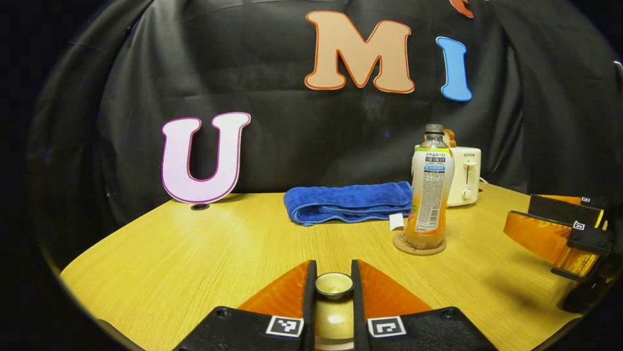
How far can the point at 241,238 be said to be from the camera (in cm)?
34.5

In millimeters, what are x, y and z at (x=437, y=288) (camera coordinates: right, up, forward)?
(134, -145, 172)

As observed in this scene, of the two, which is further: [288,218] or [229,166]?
[229,166]

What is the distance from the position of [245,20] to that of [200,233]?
27.78 inches

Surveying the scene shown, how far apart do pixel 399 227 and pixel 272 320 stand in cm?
33.3

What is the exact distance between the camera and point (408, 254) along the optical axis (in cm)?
25.8

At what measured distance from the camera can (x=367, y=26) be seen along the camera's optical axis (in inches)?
20.11

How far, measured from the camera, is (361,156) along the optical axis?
0.635m

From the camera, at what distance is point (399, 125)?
1.988ft

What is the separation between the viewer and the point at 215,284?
0.679 feet

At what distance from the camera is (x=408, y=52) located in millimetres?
544

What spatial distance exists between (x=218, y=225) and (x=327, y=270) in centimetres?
26.0

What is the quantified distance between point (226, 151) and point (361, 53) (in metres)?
0.527

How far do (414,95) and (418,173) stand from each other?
482 mm

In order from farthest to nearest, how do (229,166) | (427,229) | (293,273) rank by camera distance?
(229,166) > (427,229) > (293,273)

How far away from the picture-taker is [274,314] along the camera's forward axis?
8.4 centimetres

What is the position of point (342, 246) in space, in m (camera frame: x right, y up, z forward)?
(0.046, -0.126, 0.308)

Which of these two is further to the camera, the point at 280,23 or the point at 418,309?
the point at 280,23

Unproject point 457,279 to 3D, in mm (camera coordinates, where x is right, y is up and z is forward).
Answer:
(167, -144, 177)

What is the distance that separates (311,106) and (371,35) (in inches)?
13.48

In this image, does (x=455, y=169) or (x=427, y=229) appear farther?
(x=455, y=169)

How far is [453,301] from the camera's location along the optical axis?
14.3cm

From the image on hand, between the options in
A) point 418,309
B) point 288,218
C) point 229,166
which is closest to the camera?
point 418,309
